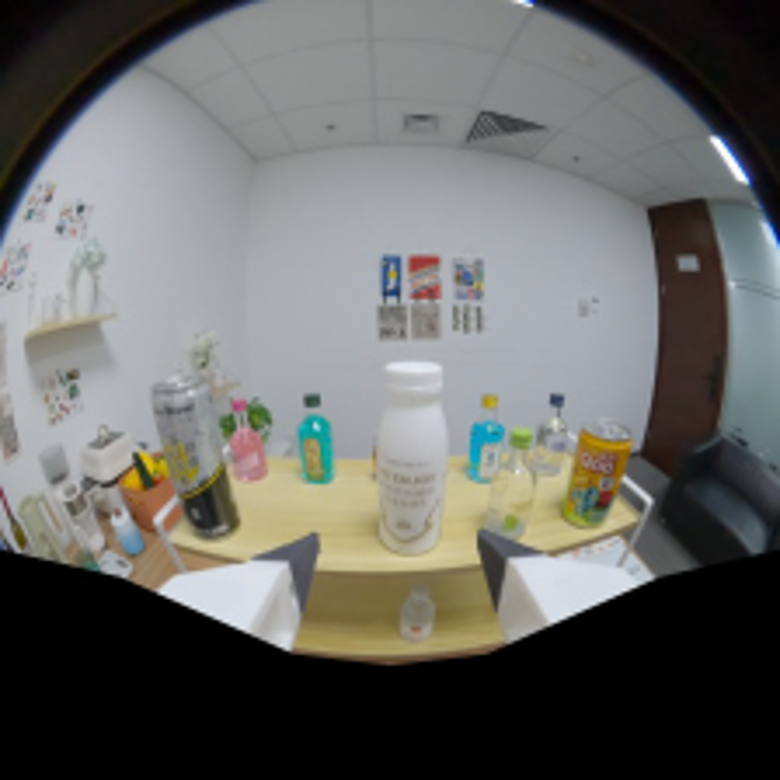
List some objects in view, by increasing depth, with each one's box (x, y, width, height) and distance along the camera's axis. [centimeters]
1. black and silver can: [153, 376, 87, 160], 18.8 cm
2. white bottle: [376, 362, 73, 192], 19.8 cm
3. yellow beverage can: [561, 418, 69, 111], 20.2 cm
4. clear bottle green cap: [508, 428, 25, 21], 21.5 cm
5. small clear plastic bottle: [484, 428, 52, 112], 21.8 cm
6. white bottle: [400, 585, 35, 56], 25.6 cm
7. small clear plastic bottle: [533, 393, 35, 84], 31.4 cm
8. blue glass bottle: [467, 393, 38, 91], 31.6 cm
9. blue glass bottle: [299, 393, 35, 91], 31.7 cm
10. pink glass bottle: [230, 397, 38, 84], 32.1 cm
11. green potted plant: [219, 397, 53, 45], 141.8 cm

